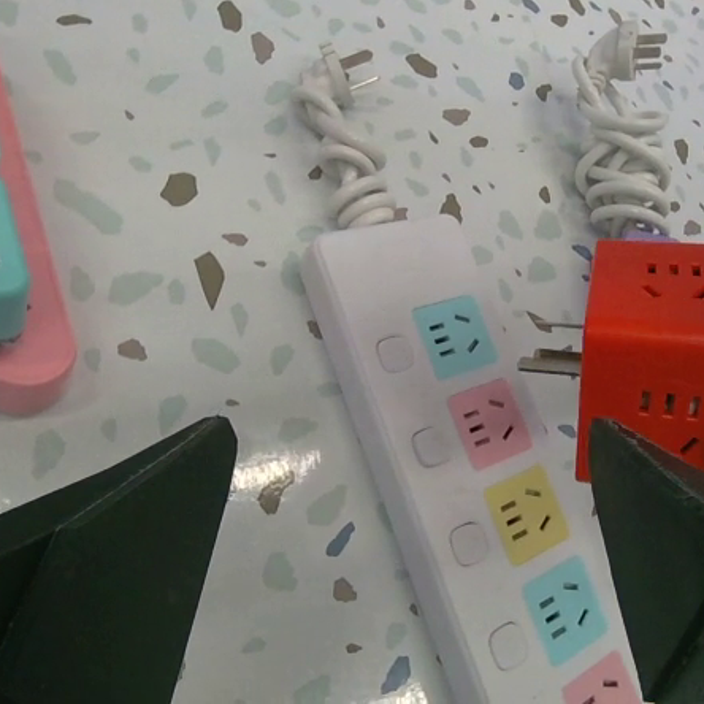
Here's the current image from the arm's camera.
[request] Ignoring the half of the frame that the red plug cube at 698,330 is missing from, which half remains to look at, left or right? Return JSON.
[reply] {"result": "right"}
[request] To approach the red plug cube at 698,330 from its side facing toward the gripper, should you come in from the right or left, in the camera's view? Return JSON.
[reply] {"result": "left"}
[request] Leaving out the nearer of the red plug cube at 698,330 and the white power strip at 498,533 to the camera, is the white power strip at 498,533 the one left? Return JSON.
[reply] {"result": "yes"}
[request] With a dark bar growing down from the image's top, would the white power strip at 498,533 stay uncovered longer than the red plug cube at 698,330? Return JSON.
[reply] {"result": "yes"}
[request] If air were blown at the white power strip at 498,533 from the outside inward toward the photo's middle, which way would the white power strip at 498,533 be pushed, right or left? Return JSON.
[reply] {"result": "left"}
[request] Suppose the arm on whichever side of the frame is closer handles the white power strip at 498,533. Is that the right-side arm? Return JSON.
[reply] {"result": "yes"}
